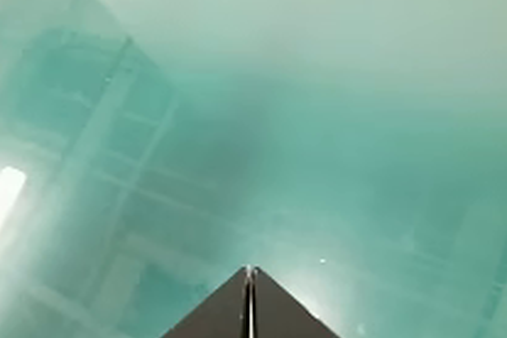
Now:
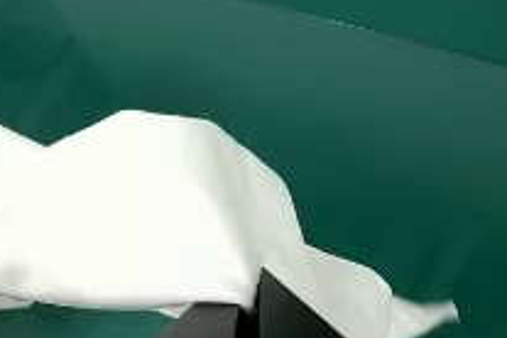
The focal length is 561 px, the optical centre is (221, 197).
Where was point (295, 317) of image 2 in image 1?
on the gripper
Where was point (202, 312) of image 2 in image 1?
on the gripper
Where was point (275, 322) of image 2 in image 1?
on the gripper
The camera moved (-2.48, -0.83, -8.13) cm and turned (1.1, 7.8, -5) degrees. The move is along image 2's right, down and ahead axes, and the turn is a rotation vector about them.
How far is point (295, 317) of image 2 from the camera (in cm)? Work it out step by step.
Match in image 1: it moves with the camera, so can't triangulate
Estimated depth ≈ 12.8 cm
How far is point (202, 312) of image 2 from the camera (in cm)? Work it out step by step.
Match in image 1: it moves with the camera, so can't triangulate
Estimated depth ≈ 13.3 cm
